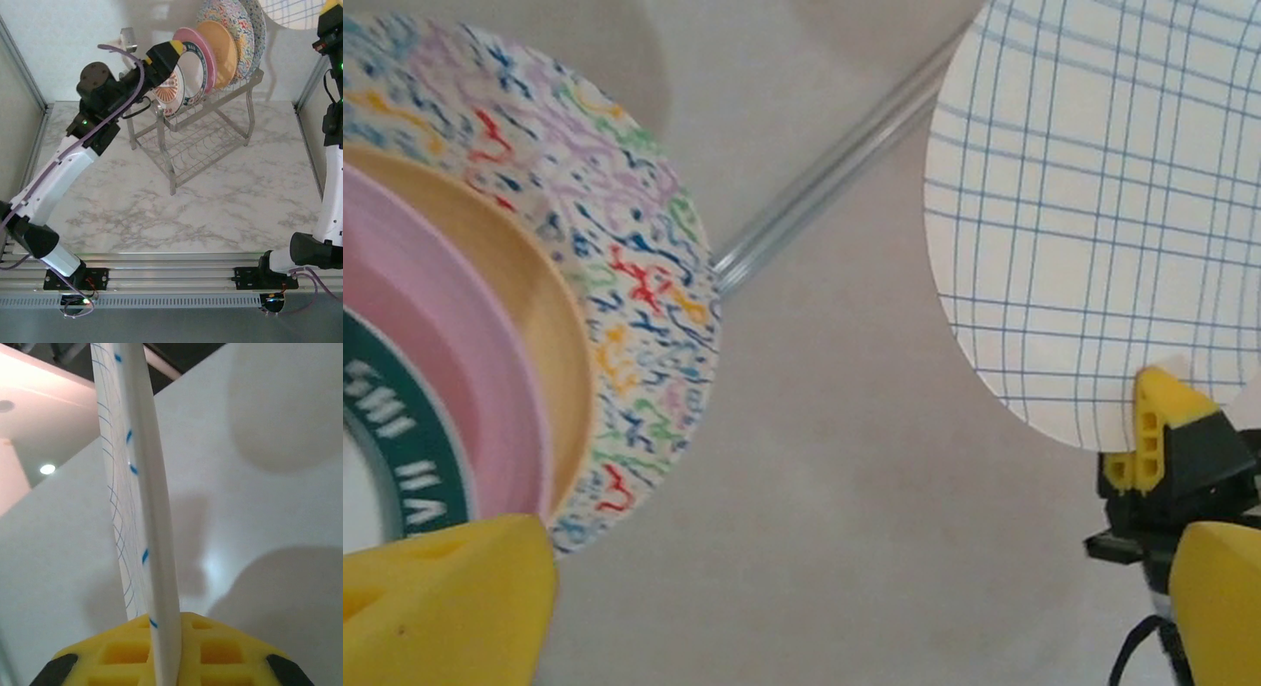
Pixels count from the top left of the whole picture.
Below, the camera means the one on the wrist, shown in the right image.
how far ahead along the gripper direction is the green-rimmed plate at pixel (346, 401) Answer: That'd be 98 millimetres.
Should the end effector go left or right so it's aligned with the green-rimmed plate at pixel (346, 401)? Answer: Should be left.
